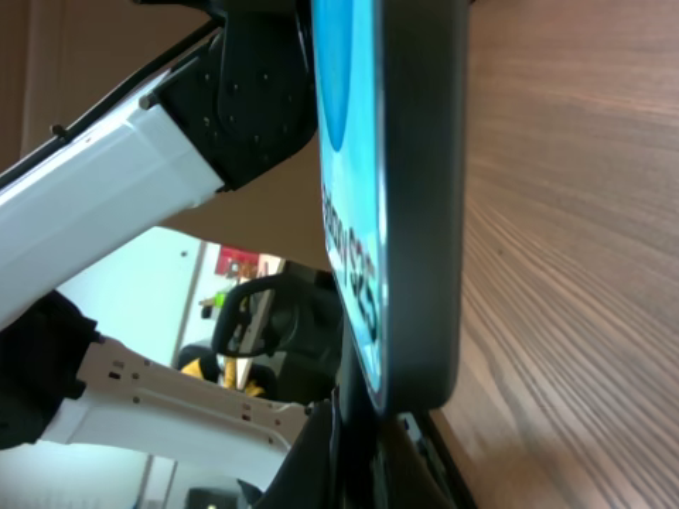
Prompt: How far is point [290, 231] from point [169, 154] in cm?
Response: 64.7

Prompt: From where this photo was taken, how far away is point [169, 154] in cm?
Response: 22.3

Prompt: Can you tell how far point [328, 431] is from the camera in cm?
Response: 7.7

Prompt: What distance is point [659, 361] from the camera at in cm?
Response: 28.5

